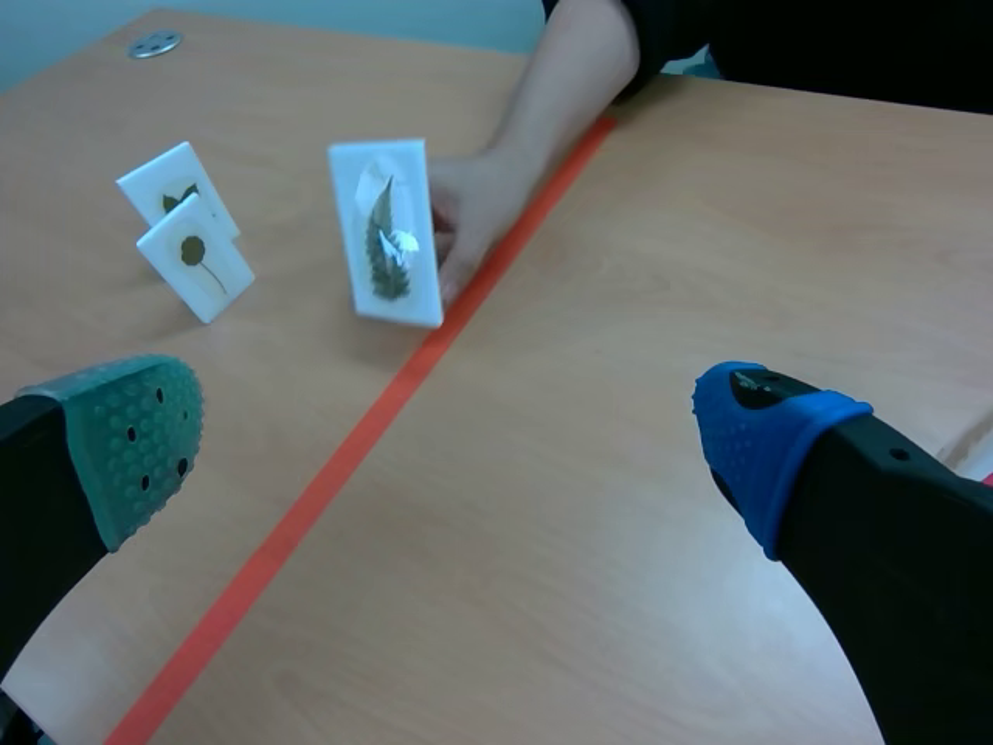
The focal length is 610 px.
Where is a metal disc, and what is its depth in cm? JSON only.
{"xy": [152, 44], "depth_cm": 86.2}
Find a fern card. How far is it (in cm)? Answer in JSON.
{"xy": [384, 233], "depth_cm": 37.9}
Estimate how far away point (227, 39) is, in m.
0.836
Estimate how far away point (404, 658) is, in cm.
31.0
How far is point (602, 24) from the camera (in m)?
0.482
